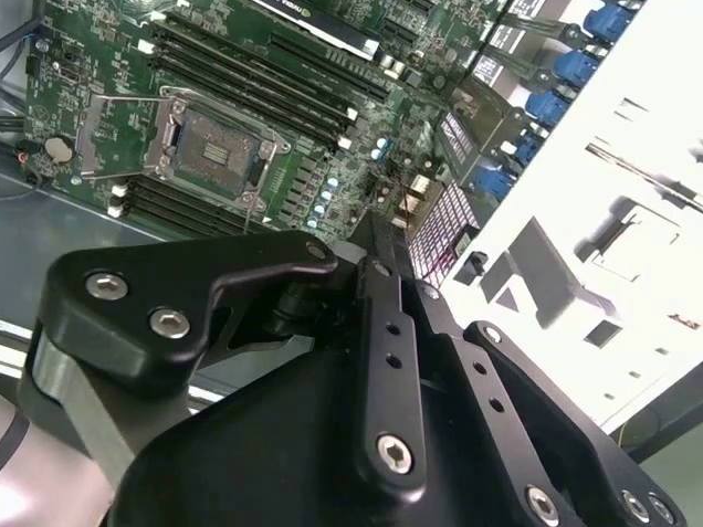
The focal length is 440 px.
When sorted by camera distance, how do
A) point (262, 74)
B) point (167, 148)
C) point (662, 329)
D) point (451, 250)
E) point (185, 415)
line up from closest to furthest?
point (185, 415)
point (451, 250)
point (262, 74)
point (167, 148)
point (662, 329)

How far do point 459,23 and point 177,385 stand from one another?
30.2cm

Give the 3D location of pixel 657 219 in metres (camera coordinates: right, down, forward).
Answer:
(0.255, -0.037, 0.363)

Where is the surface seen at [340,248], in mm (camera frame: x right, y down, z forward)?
(-3, -5, 133)

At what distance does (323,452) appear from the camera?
0.067 metres

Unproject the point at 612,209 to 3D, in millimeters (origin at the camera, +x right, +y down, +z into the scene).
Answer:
(223, -46, 370)

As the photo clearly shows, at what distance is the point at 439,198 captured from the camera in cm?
31.9

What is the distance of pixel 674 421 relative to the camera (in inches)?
66.66

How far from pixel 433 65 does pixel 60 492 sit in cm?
47.6

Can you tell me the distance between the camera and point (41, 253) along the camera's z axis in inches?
12.15

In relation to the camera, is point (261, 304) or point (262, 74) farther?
point (262, 74)

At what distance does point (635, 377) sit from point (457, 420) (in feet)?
1.666

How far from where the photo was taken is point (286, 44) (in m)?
0.299

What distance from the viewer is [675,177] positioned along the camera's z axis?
0.354 m

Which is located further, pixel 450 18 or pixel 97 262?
pixel 450 18

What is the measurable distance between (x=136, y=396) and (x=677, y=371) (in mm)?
574

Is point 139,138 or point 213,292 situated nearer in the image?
point 213,292

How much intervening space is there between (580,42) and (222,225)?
0.288 meters

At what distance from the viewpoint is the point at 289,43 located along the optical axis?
11.77 inches

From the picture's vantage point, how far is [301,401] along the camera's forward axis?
0.074 m

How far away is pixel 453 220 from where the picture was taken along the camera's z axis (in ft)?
0.917

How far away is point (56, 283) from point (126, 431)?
2.5cm

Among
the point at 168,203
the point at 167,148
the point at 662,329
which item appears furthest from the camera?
the point at 662,329
